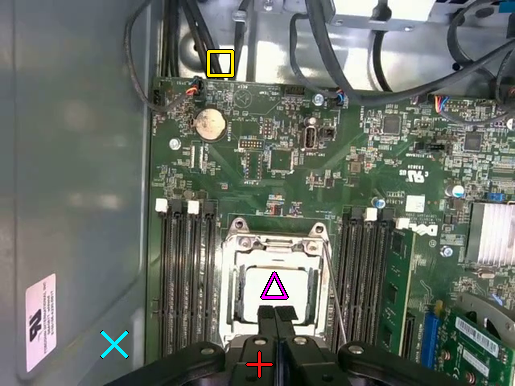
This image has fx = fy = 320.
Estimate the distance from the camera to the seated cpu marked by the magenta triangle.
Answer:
The range from the camera to the seated cpu marked by the magenta triangle is 22.0 centimetres.
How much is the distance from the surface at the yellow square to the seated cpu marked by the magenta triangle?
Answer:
The direct distance between the surface at the yellow square and the seated cpu marked by the magenta triangle works out to 16.1 centimetres.
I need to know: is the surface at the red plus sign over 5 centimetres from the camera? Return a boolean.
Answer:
True
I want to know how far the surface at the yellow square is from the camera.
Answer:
The distance from the camera to the surface at the yellow square comes out to 22.8 centimetres.
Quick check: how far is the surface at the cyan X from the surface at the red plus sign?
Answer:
The direct distance between the surface at the cyan X and the surface at the red plus sign works out to 13.0 centimetres.
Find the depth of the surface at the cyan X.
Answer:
From the lens, the surface at the cyan X is about 18.8 centimetres away.
